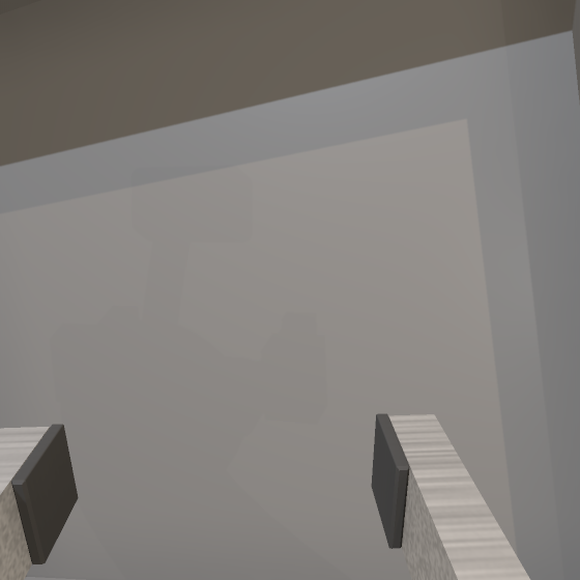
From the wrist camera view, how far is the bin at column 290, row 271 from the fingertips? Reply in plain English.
Approximately 11.5 centimetres.
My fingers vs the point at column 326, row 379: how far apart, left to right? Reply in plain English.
Maybe 3.4 centimetres to the right.
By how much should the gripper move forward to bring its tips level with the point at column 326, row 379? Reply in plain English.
9.8 centimetres more.
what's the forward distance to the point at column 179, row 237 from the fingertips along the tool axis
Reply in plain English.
Around 13.3 centimetres forward.
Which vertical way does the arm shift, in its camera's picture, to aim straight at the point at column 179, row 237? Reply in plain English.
Up from the camera's view.
